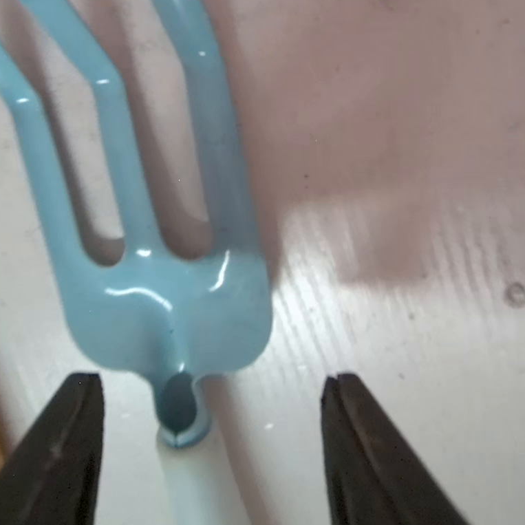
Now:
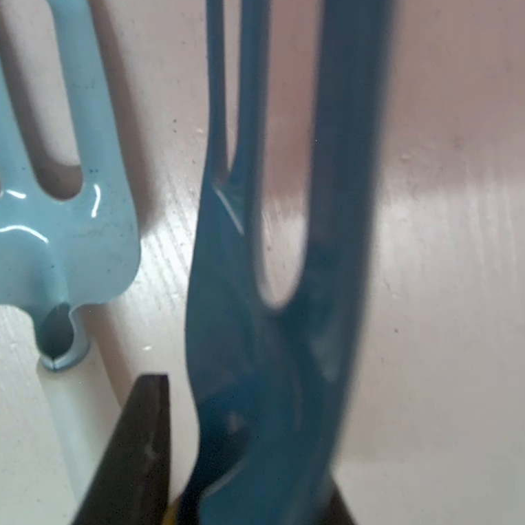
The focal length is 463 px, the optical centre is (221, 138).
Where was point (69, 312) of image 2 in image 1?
[192, 383]
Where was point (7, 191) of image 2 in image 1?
[131, 251]
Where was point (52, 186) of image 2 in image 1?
[177, 246]
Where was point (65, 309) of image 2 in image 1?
[186, 379]
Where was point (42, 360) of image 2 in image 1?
[162, 435]
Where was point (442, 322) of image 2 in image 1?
out of view
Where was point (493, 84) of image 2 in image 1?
out of view
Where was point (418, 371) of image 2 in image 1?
out of view
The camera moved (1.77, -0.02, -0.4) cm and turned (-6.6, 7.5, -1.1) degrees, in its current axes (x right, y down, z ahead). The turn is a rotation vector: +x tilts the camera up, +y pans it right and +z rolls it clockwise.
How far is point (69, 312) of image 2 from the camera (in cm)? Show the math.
Match in image 1: (192, 383)
Lens distortion: small, but non-square pixels can throw off triangulation
Estimated depth ≈ 13.1 cm
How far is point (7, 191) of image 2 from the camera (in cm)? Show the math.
Match in image 1: (131, 251)
Lens distortion: small, but non-square pixels can throw off triangulation
Estimated depth ≈ 12.6 cm
